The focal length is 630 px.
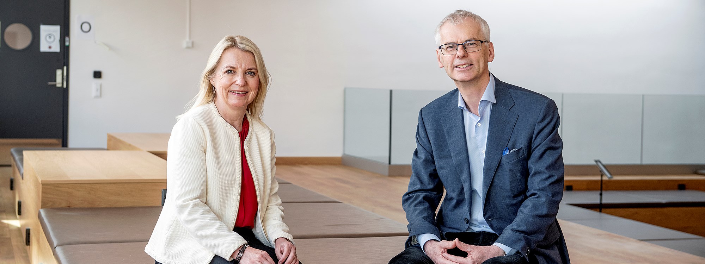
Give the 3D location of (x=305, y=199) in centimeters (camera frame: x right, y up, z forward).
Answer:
(-27, -38, 354)

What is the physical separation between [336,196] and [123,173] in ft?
7.39

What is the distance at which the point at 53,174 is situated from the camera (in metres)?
3.04

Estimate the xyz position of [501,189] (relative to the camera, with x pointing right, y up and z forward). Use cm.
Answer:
(42, -16, 177)

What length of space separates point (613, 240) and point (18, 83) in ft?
19.5

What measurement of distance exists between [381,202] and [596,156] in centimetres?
348

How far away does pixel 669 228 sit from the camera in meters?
6.39

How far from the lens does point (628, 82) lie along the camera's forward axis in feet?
28.8

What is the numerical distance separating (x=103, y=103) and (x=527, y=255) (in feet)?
20.0

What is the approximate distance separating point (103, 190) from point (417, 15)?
554 centimetres

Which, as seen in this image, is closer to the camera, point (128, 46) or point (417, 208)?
point (417, 208)

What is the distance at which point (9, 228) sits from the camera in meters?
4.07

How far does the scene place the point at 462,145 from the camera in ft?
5.96

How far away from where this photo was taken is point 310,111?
7621mm

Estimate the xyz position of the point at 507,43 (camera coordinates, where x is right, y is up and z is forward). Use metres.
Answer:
(2.01, 1.15, 8.16)

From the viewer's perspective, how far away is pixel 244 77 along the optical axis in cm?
168

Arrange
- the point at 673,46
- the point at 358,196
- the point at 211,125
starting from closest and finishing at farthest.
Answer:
1. the point at 211,125
2. the point at 358,196
3. the point at 673,46

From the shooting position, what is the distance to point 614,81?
873cm

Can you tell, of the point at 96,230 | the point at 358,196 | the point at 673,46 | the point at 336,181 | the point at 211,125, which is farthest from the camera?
the point at 673,46

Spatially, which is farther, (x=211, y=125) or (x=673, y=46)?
(x=673, y=46)

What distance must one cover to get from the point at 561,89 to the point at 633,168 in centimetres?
160

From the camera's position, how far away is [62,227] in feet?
8.24

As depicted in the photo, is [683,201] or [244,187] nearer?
[244,187]
